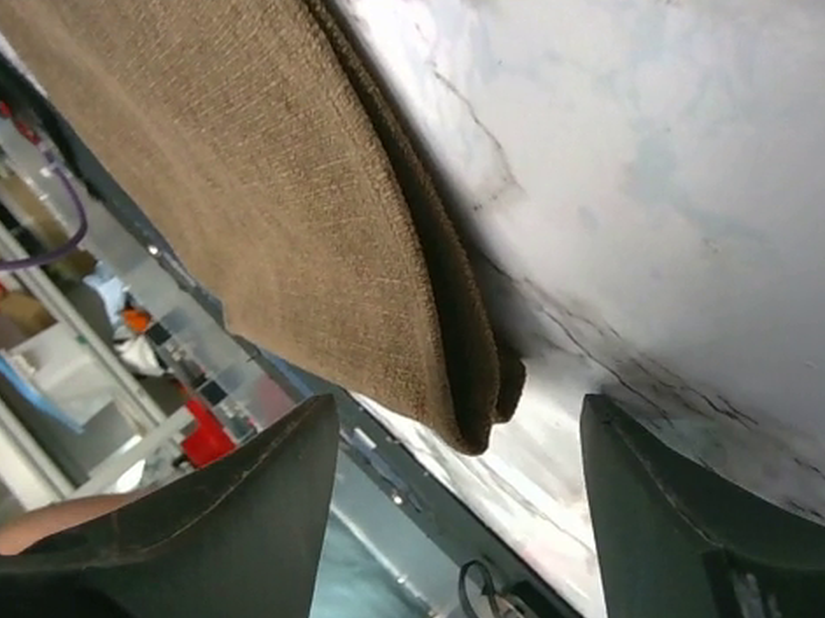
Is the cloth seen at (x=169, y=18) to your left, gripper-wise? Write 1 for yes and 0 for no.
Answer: 1
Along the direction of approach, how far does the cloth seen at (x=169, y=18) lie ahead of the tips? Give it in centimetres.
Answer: 8.3 centimetres.
